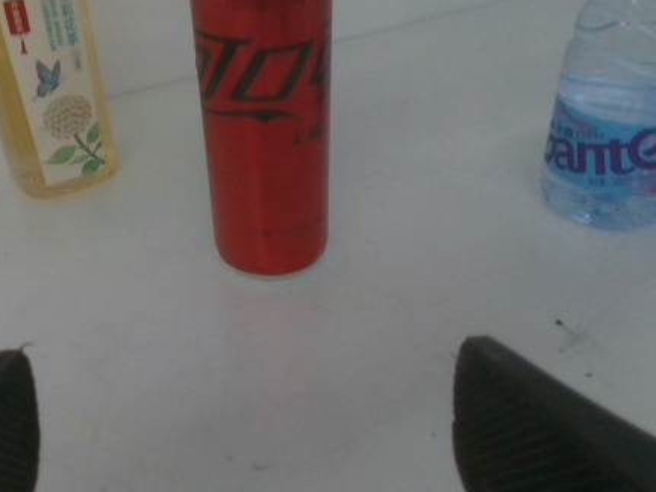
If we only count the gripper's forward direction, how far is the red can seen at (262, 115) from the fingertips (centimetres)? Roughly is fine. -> 17 centimetres
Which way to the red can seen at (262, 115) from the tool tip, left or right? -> right
